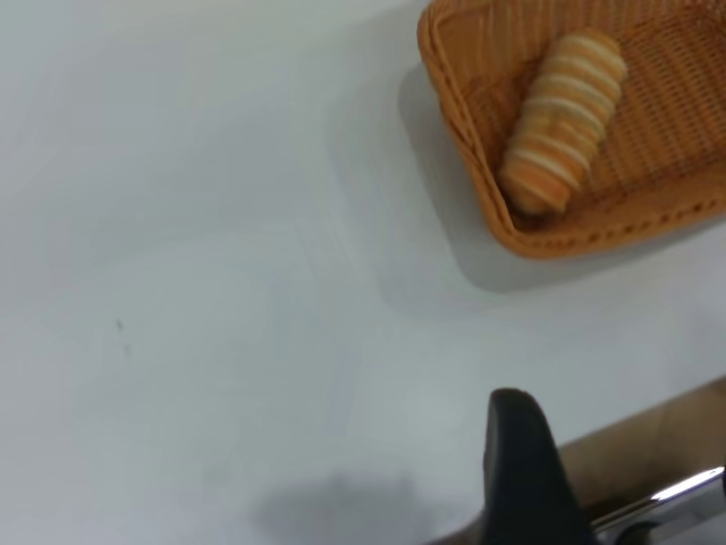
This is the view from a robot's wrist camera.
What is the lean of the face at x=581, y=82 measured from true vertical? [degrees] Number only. 85
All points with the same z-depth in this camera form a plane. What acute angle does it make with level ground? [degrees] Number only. 14
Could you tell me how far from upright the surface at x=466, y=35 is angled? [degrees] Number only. 21
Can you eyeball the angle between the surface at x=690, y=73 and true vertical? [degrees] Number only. 88
